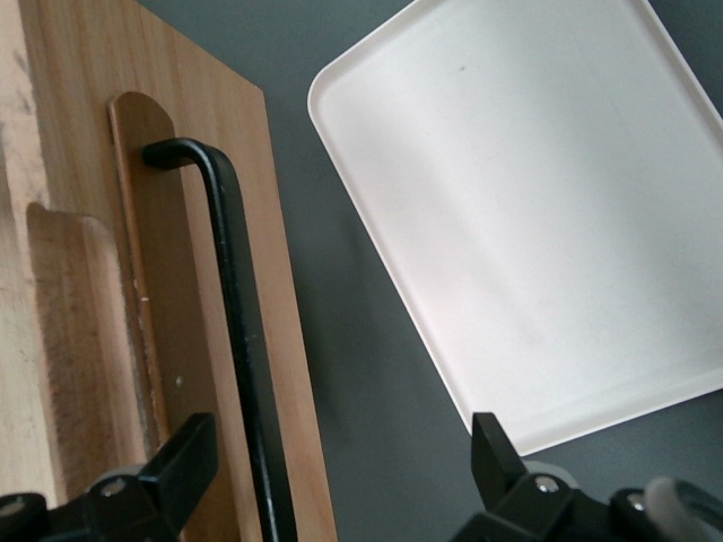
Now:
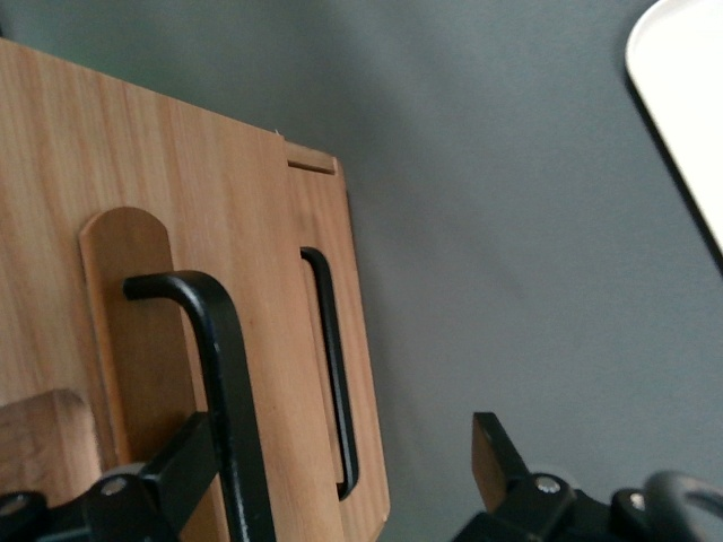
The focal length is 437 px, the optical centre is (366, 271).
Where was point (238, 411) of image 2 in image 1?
moved
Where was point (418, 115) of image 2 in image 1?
hidden
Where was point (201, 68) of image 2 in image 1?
hidden
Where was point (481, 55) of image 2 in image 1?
hidden
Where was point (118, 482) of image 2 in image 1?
on the gripper
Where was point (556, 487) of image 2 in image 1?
on the gripper
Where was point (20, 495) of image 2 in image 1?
on the gripper
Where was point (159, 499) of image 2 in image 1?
on the gripper
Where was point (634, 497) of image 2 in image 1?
on the gripper
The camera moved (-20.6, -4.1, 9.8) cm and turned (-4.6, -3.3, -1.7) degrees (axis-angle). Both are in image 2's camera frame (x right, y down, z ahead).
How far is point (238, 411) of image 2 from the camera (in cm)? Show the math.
Match in image 1: it moved, so can't triangulate
Depth by eye ≈ 13.7 cm
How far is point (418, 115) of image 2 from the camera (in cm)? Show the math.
Match in image 1: hidden, so can't triangulate
Depth by eye ≈ 36.5 cm
